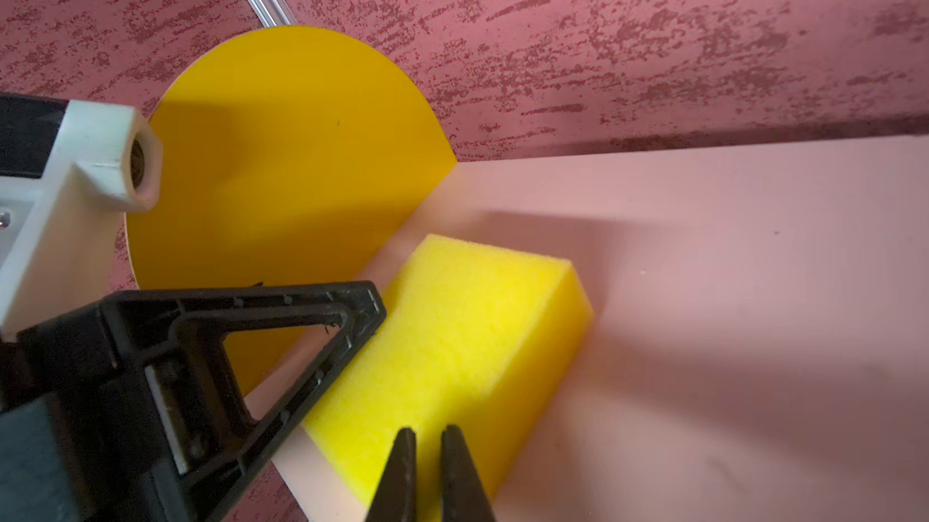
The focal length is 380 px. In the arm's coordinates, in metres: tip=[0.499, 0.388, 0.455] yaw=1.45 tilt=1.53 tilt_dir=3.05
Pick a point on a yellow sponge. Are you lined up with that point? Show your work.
Yellow sponge: pixel (473, 338)
Going straight down, the gripper lands at: (468, 512)
Offset right in the image ~ 0.018 m
Offset up in the image ~ 0.027 m
Image right, in the arm's axes = (cos(yaw), sin(yaw)) = (cos(1.45), sin(1.45)) = (0.121, 0.993)
Image up, in the arm's axes = (-sin(yaw), cos(yaw)) = (-0.993, 0.121)
Move = offset right * image right + offset up * image up = 0.018 * (0.121, 0.993) + 0.027 * (-0.993, 0.121) = (-0.025, 0.021) m
Target = tip + move = (0.499, 0.388) + (-0.025, 0.021) = (0.474, 0.409) m
Length of the move = sqrt((-0.025)**2 + 0.021**2) = 0.033 m
Lined up (within 0.02 m)? 0.033 >= 0.02, so no
